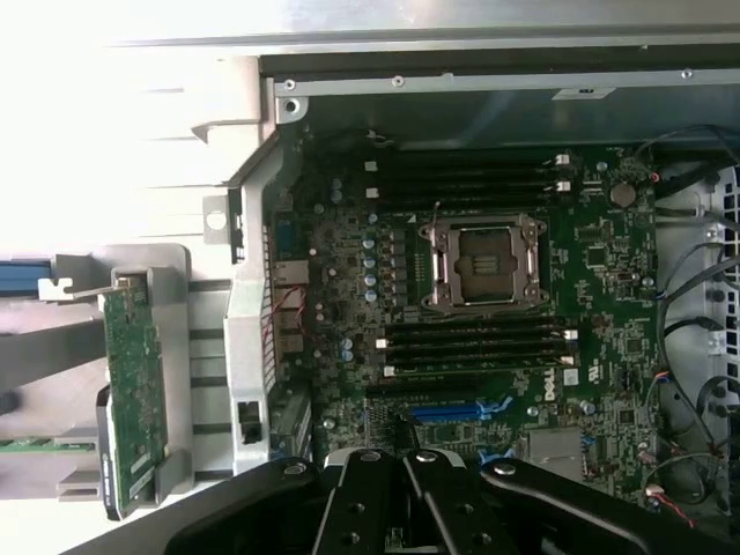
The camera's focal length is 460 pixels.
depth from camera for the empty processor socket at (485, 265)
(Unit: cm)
35.9 cm
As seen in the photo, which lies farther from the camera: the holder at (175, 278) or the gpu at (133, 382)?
The holder
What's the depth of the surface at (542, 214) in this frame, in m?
0.362 m
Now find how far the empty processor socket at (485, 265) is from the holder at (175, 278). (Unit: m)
0.247 m
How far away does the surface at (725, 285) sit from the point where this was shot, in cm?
37.3 cm
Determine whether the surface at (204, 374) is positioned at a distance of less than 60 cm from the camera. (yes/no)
Yes
